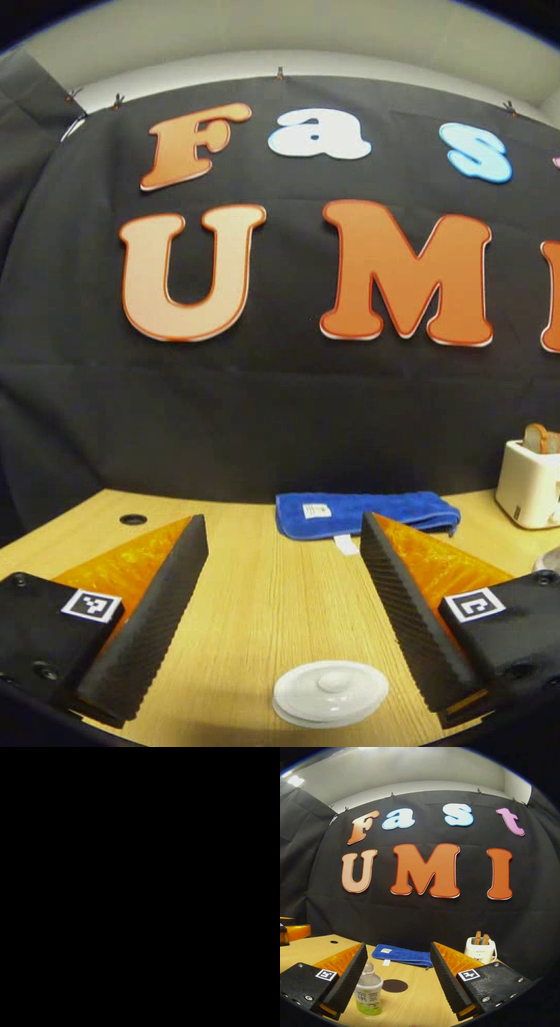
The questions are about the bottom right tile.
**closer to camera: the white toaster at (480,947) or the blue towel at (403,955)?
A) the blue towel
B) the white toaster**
B) the white toaster

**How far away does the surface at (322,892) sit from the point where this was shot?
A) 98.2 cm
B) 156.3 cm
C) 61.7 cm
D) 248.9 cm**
C) 61.7 cm

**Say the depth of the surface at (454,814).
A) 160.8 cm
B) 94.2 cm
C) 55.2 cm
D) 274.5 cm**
C) 55.2 cm

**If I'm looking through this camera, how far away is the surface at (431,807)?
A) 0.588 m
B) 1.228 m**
A) 0.588 m

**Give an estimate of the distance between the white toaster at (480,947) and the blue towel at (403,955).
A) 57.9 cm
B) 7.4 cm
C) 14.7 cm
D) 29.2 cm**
D) 29.2 cm

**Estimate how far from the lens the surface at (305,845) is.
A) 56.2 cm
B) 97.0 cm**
A) 56.2 cm

